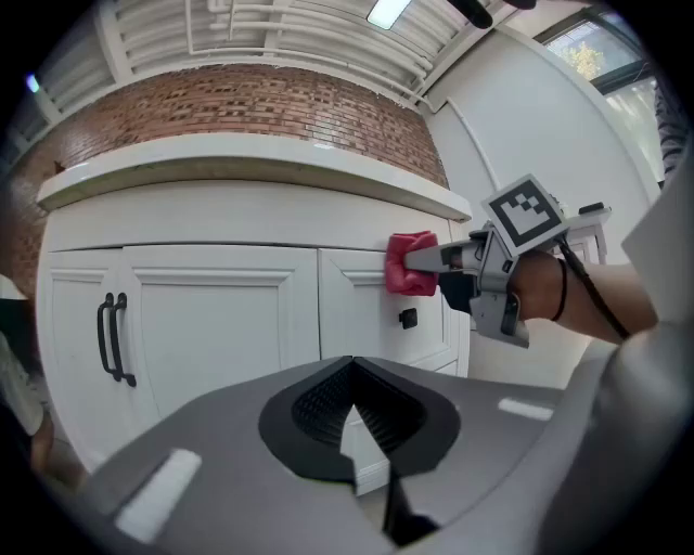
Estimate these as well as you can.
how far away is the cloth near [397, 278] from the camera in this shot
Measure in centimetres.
22.6 centimetres.
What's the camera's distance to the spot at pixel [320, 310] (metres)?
0.210 metres.
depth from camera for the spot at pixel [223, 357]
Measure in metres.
0.161 metres.
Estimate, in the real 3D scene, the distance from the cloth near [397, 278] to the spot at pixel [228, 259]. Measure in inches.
8.8 inches.
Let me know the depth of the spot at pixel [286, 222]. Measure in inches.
8.2 inches.
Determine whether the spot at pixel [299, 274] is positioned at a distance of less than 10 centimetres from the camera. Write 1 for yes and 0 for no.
0
